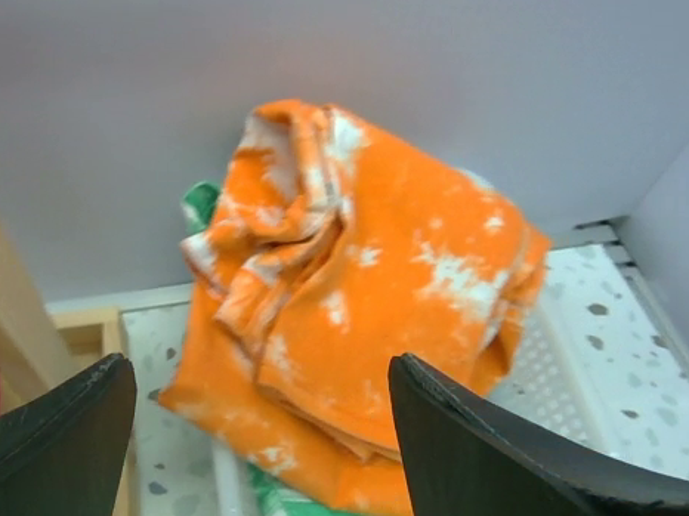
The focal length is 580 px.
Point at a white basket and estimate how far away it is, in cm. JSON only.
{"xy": [543, 392], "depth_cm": 44.0}
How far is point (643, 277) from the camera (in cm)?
61.9
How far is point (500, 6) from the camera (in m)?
0.403
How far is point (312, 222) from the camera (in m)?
0.384
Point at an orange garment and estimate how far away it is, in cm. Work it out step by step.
Position in the image: (349, 252)
Edge pixels: (260, 466), (425, 155)
Size in the image = √((425 - 260)² + (466 - 155)²) = 352 px
Actual size ≈ 25.1 cm
Depth = focal length · actual size / size in the image = 580 · 25.1 / 352 = 41.4 cm
